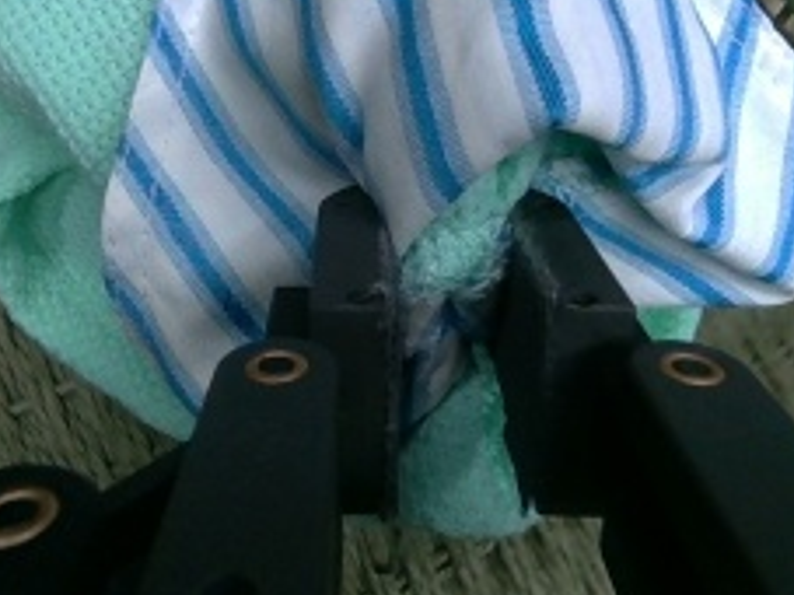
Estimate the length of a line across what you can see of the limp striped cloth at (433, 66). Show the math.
Physical size ≈ 8.6 cm
Opposite edges: (132, 119), (759, 9)
Apparent size = √((759 − 132)² + (119 − 9)²) = 637 px
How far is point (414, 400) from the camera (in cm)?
9.7
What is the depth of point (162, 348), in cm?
10.4
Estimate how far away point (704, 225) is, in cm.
9.5
